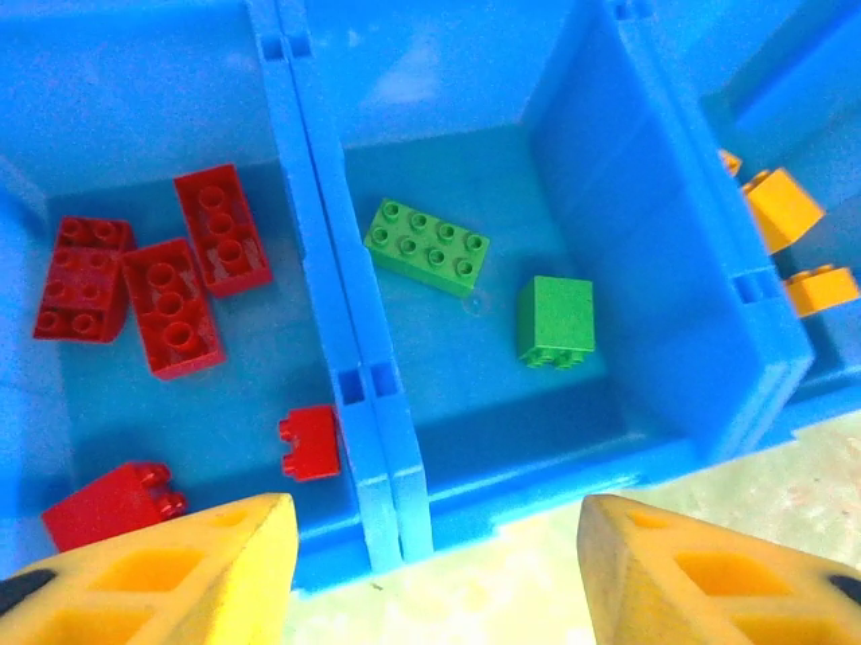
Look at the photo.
### Suppose wrapping paper unrolled sideways across the frame reached the short green lego located at 554,305 first and the small green brick located at 410,242 second. Which edge, right or left, did it start at?
right

### Camera's view: is rightward or leftward the way to push the small green brick located at 410,242 so it ends up touching the short green lego located at 554,305?
rightward

